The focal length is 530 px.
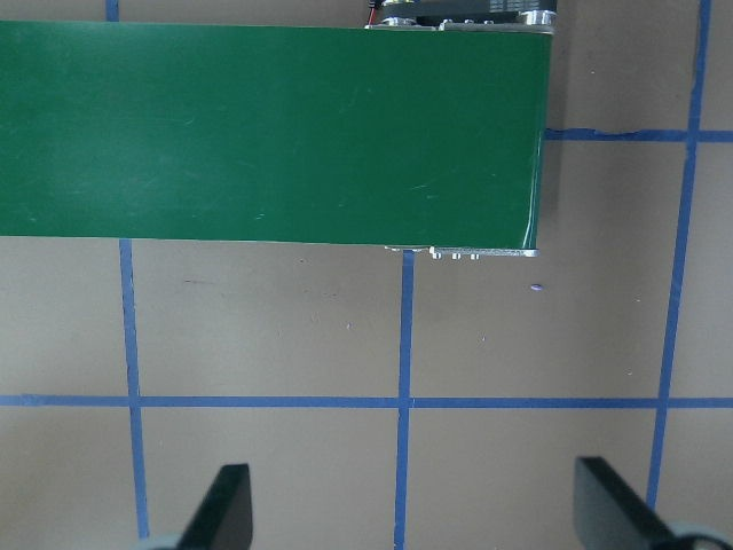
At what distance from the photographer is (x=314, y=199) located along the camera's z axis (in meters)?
0.382

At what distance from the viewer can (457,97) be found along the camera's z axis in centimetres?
37.3

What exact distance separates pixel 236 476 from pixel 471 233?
0.935ft

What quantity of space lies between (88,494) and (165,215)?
301mm

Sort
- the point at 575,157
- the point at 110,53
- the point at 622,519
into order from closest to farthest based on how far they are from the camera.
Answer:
the point at 622,519, the point at 110,53, the point at 575,157

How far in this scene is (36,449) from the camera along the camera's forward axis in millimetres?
491

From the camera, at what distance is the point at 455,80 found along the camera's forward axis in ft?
1.217

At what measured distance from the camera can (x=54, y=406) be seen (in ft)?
1.585

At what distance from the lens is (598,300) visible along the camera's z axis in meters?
0.472

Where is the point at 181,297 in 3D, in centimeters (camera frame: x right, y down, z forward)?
(-16.7, 2.0, 46.7)

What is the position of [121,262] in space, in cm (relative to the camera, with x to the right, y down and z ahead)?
(-21.7, -1.0, 46.1)

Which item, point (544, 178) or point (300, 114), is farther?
point (544, 178)

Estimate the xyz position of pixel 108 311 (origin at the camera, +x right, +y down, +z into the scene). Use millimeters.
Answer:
(-233, 33, 468)

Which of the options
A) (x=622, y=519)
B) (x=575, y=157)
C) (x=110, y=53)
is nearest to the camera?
(x=622, y=519)

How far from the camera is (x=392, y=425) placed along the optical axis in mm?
491

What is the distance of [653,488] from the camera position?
50.6 centimetres

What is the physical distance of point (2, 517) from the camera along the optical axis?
1.648ft

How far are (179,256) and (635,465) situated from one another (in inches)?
18.24

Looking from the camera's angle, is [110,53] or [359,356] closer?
[110,53]

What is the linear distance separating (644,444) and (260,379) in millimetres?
363

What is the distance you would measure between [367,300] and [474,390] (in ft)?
0.426

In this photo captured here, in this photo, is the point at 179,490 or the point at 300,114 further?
the point at 179,490

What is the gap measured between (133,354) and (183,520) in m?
0.170
